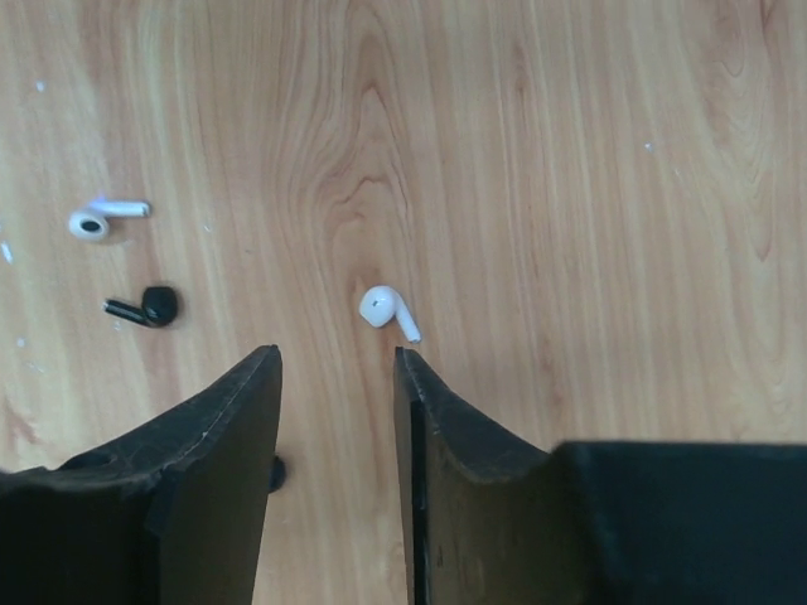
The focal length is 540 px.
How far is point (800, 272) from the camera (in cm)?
26.2
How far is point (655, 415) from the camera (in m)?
0.260
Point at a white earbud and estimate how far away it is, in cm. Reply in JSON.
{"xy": [383, 305], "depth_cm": 23.7}
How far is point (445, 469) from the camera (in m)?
0.067
